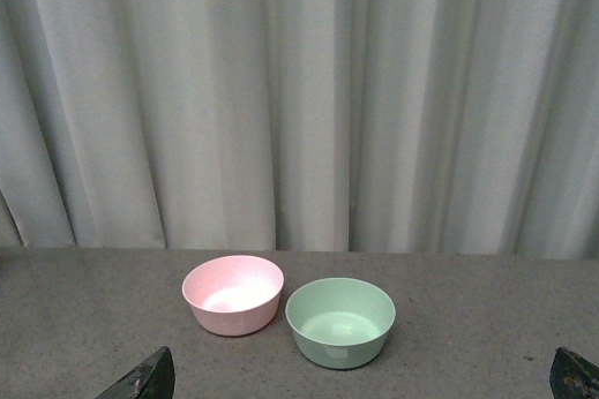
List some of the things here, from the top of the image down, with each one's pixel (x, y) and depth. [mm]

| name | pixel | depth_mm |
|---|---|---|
| pink bowl | [238, 294] | 610 |
| green bowl | [338, 323] | 558 |

